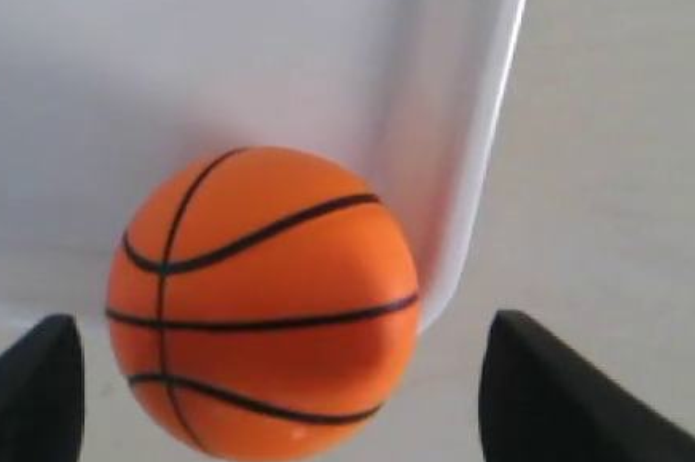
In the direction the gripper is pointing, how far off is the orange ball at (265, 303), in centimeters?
Still 0.9 cm.
